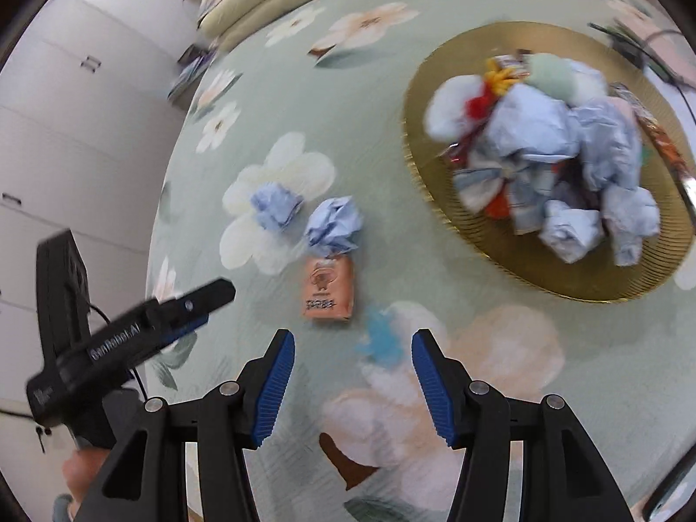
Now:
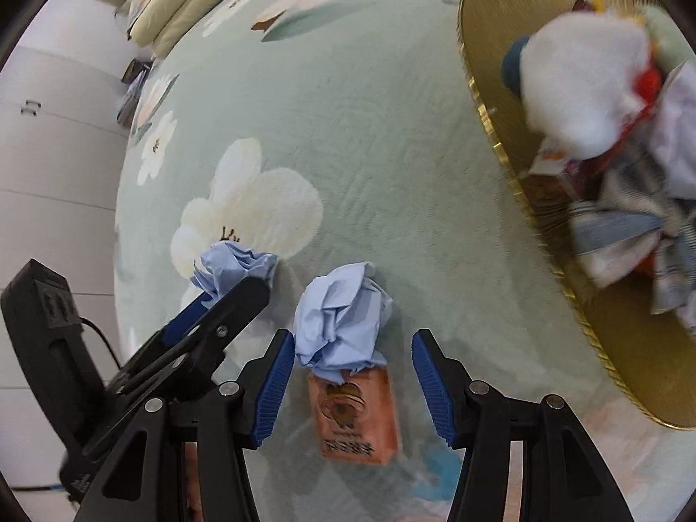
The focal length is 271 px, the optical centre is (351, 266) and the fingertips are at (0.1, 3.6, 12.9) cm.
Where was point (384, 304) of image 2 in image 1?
[358, 218]
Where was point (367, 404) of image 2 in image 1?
[338, 272]
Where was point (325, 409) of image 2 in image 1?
[312, 278]
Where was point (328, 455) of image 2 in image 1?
[307, 312]
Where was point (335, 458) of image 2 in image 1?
[311, 314]
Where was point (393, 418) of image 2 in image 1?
[351, 289]
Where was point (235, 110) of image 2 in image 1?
[290, 113]
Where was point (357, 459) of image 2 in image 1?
[324, 313]
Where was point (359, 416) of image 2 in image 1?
[331, 281]
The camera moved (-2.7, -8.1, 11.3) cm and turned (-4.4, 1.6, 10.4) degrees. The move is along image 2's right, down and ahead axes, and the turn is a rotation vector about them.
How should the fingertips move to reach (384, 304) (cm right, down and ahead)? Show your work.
Same point in image 1: (358, 218)
Lens distortion: small
Without the rotation = (358, 218) rotated by (4.4, -1.6, -10.4) degrees = (340, 197)
Shift in y = 197 - 304 = -107 px
Pixels from centre = 197 - 266 = -69 px
Depth = (focal length * move down - pixels from centre * move ahead) / shift = (271 * (-8.1) - (-69) * 11.3) / (-107) = (-2195.1 - (-779.7)) / (-107) = -1415.4 / (-107) = 13.2 cm
Right of the camera = (x - centre x) * depth / focal length = (384 - 351) * 13.2 / 271 = 1.6 cm
Down from the camera = (y - centre y) * depth / focal length = (304 - 266) * 13.2 / 271 = 1.9 cm
Offset = (right, down, depth) - fingertips = (1.6, 1.9, 13.2) - (0.1, 3.6, 12.9) = (1.5, -1.7, 0.3) cm
Between the fingers? maybe
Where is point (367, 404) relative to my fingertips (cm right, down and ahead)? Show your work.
Same point in image 1: (338, 272)
Lens distortion: too large to triangulate
Depth by eye: about 12.5 cm
Right of the camera: about 0.9 cm
Down from the camera: about 7.0 cm
Offset = (right, down, depth) - fingertips = (0.9, 7.0, 12.5) - (0.1, 3.6, 12.9) = (0.8, 3.4, -0.4) cm
Between the fingers? no
